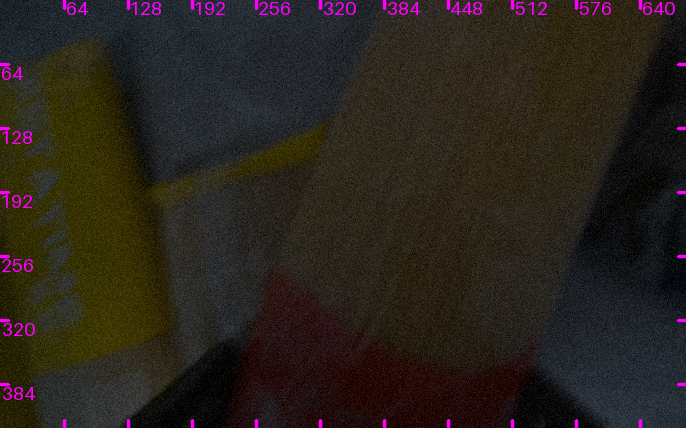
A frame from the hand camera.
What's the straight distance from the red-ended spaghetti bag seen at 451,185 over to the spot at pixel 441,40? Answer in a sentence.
distance from the red-ended spaghetti bag seen at 451,185 to the spot at pixel 441,40 is roughly 40mm
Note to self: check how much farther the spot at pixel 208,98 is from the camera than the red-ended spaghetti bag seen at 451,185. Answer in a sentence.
From the camera, the spot at pixel 208,98 is more distant than the red-ended spaghetti bag seen at 451,185 by 68mm.
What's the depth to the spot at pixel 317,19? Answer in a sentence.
The spot at pixel 317,19 sits 118mm from the camera.
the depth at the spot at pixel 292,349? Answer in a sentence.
The spot at pixel 292,349 has a depth from the camera of 71mm.
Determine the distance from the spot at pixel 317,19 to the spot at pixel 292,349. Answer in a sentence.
The distance separating the spot at pixel 317,19 and the spot at pixel 292,349 is roughly 130mm.
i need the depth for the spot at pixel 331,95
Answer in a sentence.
The camera sees the spot at pixel 331,95 at a depth of 116mm.
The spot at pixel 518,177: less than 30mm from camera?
Nope
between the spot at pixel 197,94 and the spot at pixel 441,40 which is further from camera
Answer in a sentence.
Seen from the camera, of the spot at pixel 197,94 and the spot at pixel 441,40 the further one is the spot at pixel 197,94.
